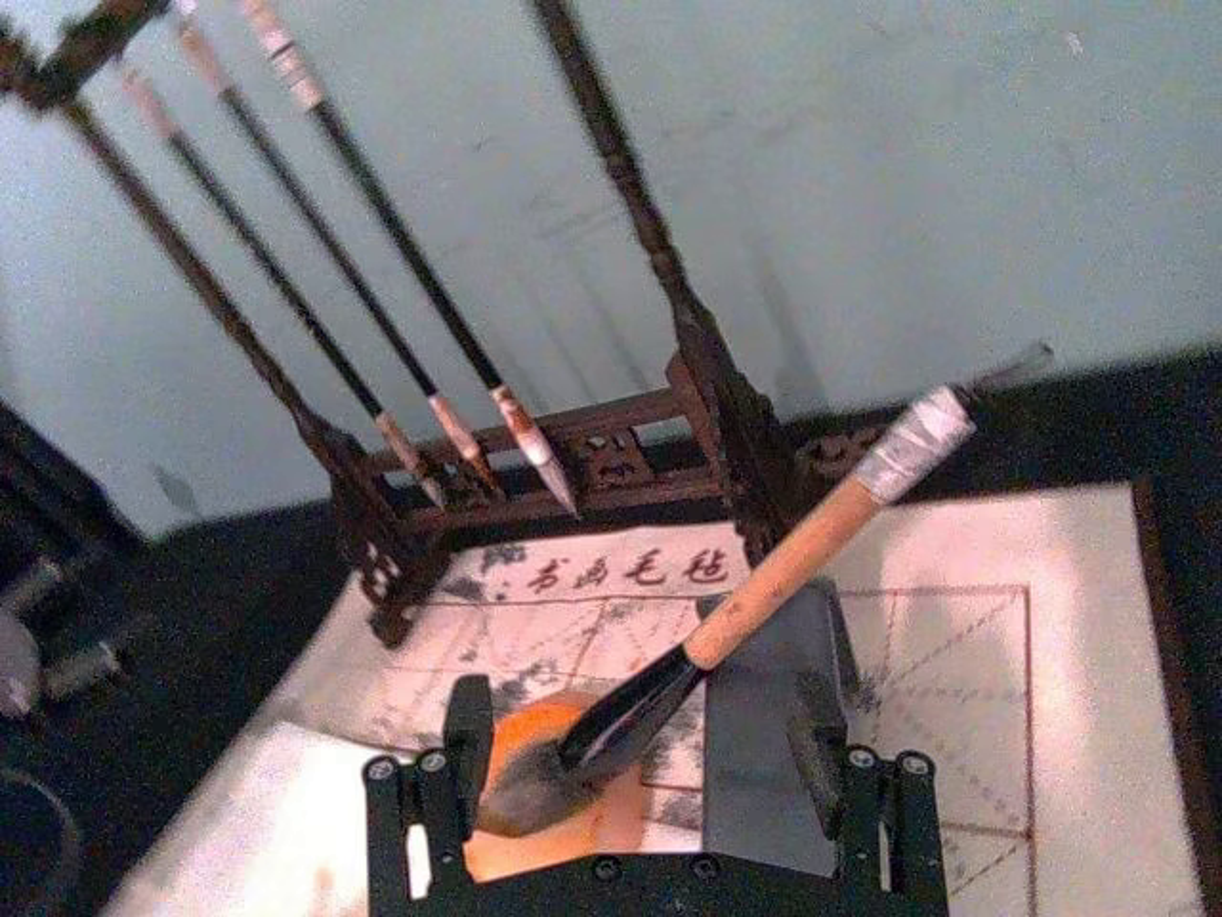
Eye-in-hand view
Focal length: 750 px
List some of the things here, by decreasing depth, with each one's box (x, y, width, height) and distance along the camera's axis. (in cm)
- dark wooden brush stand: [0, 0, 836, 646], 48.1 cm
- wooden calligraphy brush: [479, 344, 571, 493], 28.3 cm
- calligraphy felt mat: [113, 487, 1090, 430], 28.1 cm
- black thin calligraphy brush: [241, 0, 338, 516], 27.5 cm

